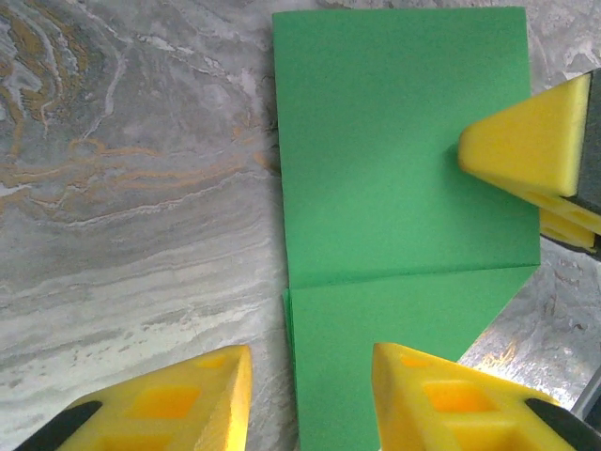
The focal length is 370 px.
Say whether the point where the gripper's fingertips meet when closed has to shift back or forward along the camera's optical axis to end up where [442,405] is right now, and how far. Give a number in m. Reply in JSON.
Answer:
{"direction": "back", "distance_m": 0.022}

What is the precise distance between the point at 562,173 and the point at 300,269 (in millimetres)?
87

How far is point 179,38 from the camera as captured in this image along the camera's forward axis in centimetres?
12.5

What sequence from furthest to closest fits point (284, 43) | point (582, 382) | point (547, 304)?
point (582, 382), point (547, 304), point (284, 43)

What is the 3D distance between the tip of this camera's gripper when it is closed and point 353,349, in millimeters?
46

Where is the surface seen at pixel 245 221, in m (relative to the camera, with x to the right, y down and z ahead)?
(-0.022, -0.002, 0.137)

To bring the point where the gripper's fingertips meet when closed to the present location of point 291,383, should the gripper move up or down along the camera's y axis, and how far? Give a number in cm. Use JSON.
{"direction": "down", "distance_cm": 2.6}

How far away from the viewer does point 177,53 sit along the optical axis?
0.125 meters

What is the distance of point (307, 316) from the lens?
0.134m

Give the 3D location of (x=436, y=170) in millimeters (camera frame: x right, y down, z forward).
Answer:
(50, -21, 139)

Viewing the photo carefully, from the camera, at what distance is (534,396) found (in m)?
0.063

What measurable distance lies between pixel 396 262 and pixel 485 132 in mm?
54

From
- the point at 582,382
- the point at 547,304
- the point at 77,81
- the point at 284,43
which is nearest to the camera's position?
the point at 77,81

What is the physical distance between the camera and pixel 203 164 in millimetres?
129

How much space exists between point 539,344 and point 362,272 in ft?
0.578

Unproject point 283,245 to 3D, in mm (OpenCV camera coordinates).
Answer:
(-8, 7, 140)

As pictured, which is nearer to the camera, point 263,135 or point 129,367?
point 129,367

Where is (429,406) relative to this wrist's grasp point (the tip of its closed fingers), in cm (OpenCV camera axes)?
(2.0, -0.5, -3.2)

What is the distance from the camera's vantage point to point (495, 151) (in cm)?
12.0

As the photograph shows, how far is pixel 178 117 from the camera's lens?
125 millimetres

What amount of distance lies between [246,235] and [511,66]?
0.120 meters

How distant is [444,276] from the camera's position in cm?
13.9

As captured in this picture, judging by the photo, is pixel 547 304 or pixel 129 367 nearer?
pixel 129 367

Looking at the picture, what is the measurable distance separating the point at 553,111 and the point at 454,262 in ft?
0.195

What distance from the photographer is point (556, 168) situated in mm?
105

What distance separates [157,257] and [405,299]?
0.089m
